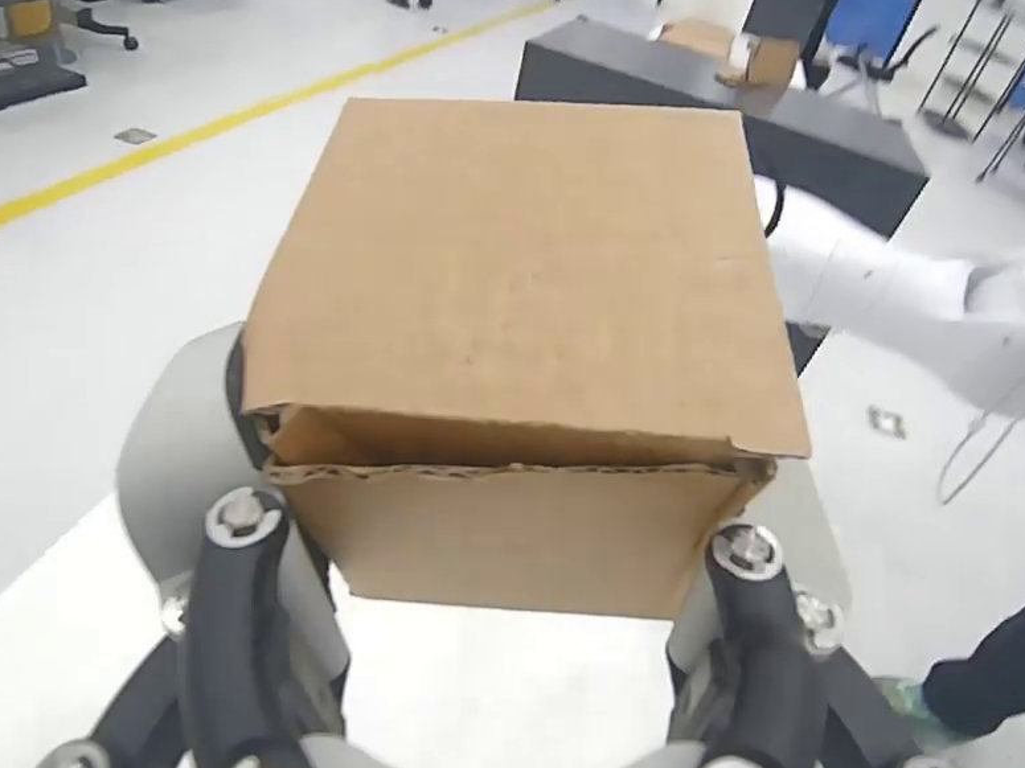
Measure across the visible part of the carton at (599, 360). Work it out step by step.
Real size ≈ 7.8 cm
Edge pixels: (243, 344), (794, 370)
Size in pixels = sqrt((794 - 243)^2 + (370 - 344)^2) = 552 px
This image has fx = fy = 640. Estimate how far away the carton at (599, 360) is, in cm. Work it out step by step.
Depth = focal length * real size / size in pixels = 640 * 7.8 / 552 = 9.0 cm
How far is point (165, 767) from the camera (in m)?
0.081
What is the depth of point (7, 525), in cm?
117.5
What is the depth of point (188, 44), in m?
3.326
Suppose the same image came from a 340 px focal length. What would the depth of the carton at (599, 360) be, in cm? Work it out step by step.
Depth = focal length * real size / size in pixels = 340 * 7.8 / 552 = 4.8 cm
